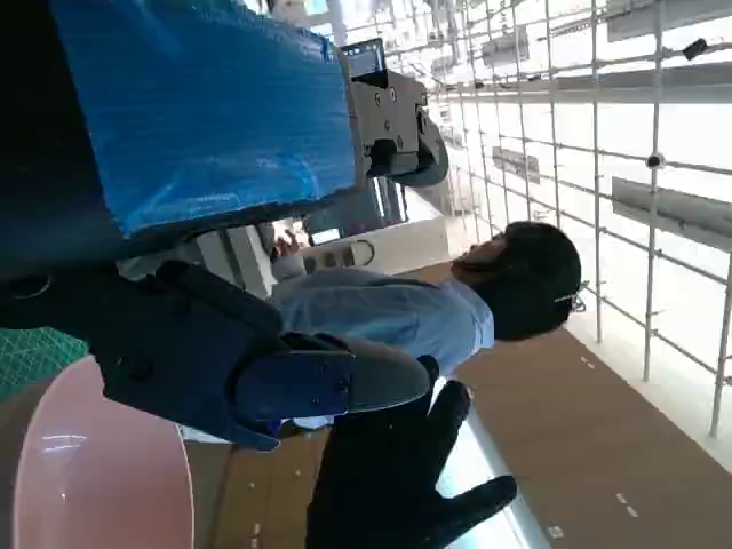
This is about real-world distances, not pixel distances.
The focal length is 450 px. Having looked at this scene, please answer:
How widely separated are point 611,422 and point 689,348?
3.062ft

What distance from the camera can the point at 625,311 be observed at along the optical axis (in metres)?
3.20

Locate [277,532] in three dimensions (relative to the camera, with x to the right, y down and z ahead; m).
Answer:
(-0.426, 1.243, 2.170)

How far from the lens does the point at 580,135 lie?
3325mm

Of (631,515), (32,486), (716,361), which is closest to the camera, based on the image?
(32,486)

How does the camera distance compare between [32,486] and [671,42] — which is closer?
[32,486]

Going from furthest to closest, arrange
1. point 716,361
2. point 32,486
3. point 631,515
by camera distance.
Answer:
point 716,361, point 631,515, point 32,486

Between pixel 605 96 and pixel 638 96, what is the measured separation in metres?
0.29

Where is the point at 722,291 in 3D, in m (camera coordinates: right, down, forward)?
(2.038, 0.078, 2.530)

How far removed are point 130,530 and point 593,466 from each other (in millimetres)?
2331

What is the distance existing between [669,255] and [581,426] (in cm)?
129.6

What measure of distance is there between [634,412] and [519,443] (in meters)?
0.67

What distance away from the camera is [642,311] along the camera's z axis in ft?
10.22

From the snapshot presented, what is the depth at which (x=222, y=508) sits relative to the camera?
2.35 m

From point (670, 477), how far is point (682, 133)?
1.85 meters

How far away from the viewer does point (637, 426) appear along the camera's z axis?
7.544 feet

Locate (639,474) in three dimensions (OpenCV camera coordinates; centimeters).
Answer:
(127.0, 90.7, 204.8)

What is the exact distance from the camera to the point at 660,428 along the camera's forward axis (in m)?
2.27

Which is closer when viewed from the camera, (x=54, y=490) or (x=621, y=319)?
(x=54, y=490)

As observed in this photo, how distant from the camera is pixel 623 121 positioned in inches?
114.16

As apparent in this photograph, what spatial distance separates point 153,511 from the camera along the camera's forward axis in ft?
1.00

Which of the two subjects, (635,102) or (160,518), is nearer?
(160,518)

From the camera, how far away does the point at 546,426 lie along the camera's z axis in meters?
2.38
